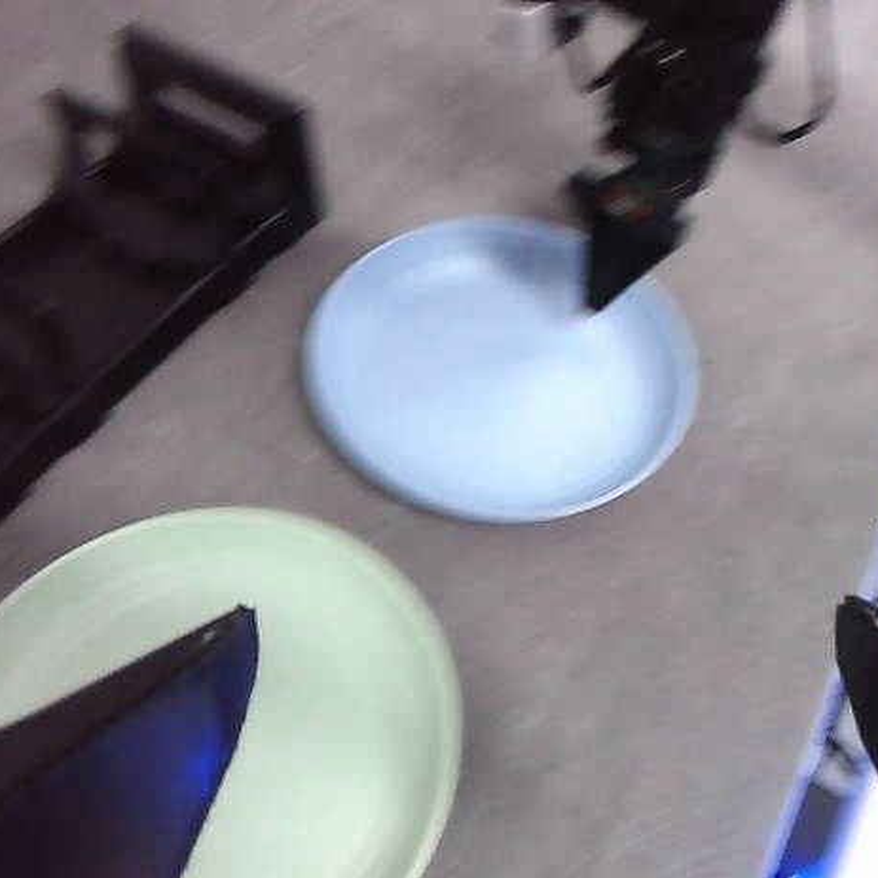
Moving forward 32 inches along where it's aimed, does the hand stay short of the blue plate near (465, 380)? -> no
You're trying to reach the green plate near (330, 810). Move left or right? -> Left.
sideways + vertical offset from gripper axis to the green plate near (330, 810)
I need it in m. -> Go 0.088 meters to the left and 0.183 meters down.
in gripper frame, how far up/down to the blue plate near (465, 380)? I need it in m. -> The up/down move of the end effector in its own frame that lines it up with the blue plate near (465, 380) is 0.053 meters down.
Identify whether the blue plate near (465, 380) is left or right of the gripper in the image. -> I'm going with left.
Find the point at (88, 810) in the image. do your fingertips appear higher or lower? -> The fingertips are higher in the image.
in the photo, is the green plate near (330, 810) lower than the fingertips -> Yes.
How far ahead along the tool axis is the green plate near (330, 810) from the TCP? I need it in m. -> Estimated 0.161 meters.
